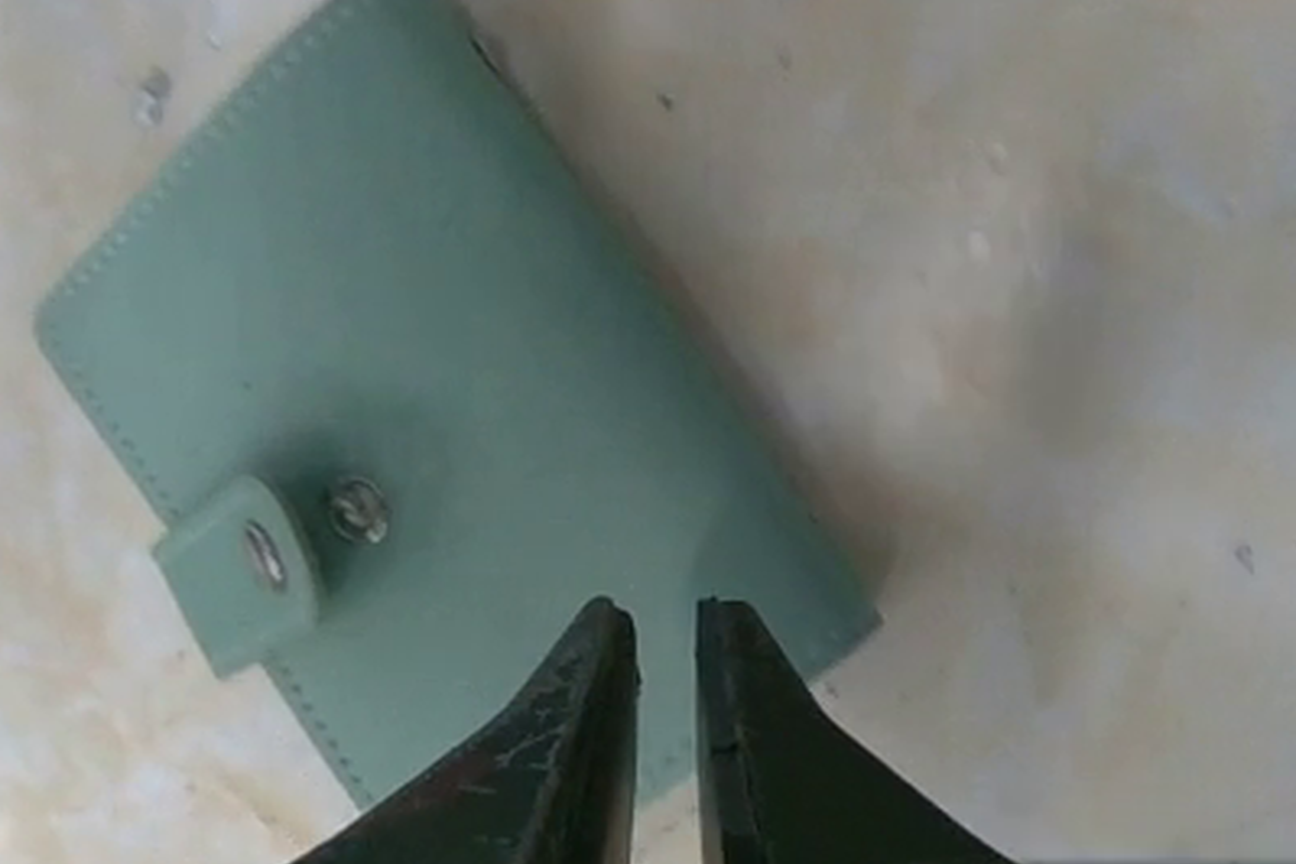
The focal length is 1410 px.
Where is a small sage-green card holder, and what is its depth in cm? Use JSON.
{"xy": [384, 368], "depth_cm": 18.1}
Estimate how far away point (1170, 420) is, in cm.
16.6
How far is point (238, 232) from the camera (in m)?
0.184
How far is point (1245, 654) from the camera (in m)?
0.167
